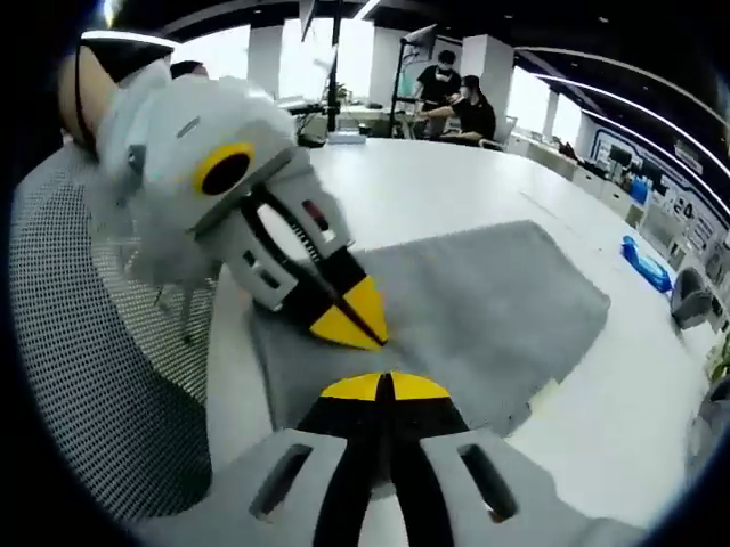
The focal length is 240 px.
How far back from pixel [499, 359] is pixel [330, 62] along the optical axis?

approximately 18.1 inches

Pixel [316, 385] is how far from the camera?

approximately 5.2 inches

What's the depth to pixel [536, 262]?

approximately 10.1 inches

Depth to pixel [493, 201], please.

approximately 15.6 inches

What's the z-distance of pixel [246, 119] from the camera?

approximately 2.4 inches

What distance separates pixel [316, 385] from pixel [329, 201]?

approximately 4.4 inches

